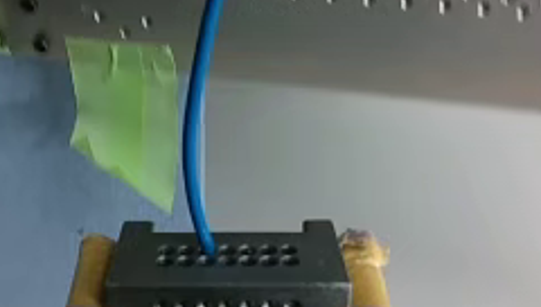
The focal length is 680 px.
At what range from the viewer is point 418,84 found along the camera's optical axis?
16.21 inches

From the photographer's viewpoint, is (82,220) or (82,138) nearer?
(82,138)

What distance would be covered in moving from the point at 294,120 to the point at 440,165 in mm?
105

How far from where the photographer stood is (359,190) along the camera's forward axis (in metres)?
0.499

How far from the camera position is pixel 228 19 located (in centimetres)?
39.4

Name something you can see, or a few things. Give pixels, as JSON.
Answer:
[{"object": "black connector", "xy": [226, 283]}]

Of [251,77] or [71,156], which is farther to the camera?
[71,156]

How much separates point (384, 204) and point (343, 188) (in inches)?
1.31

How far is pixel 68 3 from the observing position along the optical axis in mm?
400

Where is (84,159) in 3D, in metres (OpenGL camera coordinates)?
(-0.145, -0.004, -0.519)

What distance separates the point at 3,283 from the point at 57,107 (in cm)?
21.3

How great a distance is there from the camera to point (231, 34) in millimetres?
403

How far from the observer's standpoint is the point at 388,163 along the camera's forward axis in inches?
18.82

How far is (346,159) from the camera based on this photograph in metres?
0.480

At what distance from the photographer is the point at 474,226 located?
1.672 ft

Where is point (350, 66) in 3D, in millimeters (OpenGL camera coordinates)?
(47, 52, -408)

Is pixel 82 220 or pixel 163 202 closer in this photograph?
pixel 163 202

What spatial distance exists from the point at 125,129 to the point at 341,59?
0.505 feet
